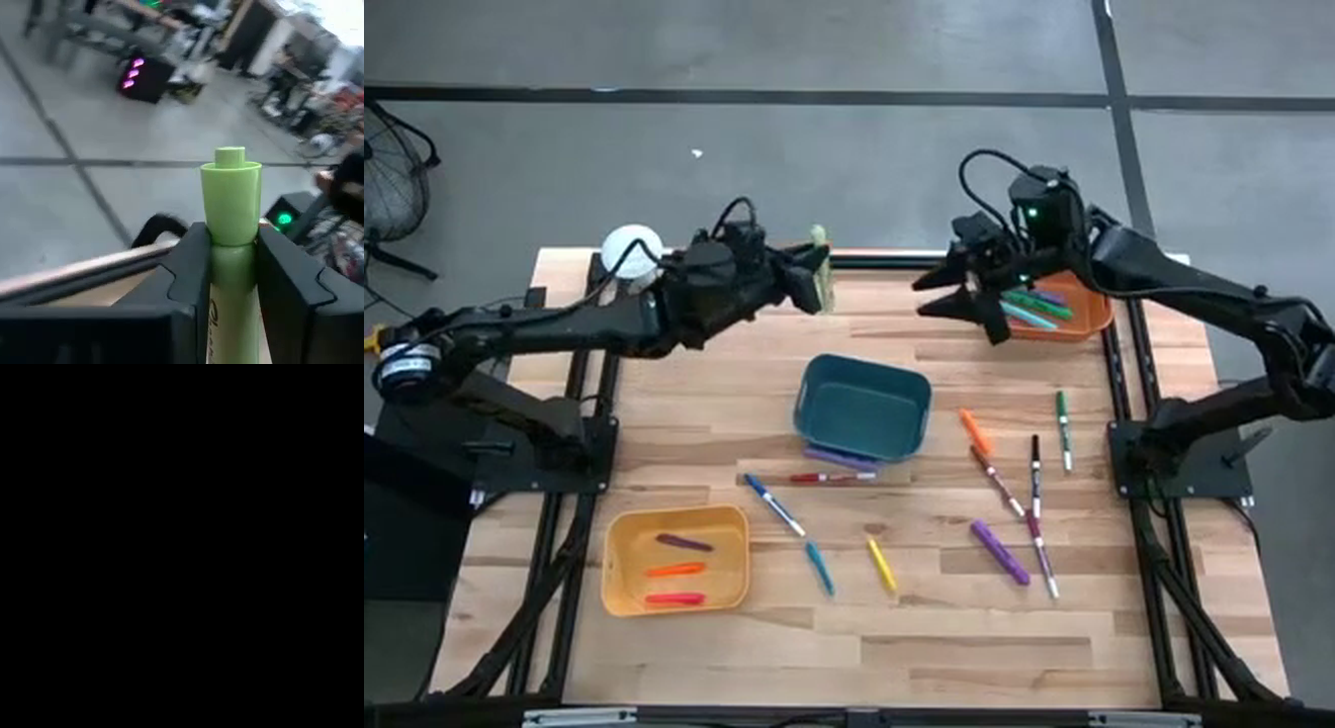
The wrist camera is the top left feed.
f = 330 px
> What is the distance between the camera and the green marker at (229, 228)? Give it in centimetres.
9 cm
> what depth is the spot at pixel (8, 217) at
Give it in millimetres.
1570 mm
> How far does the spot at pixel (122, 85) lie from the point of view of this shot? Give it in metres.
3.65 m
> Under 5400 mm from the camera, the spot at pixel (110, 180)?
yes
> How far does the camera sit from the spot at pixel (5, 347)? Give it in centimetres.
4 cm
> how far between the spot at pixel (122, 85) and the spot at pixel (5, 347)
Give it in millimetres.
3816 mm
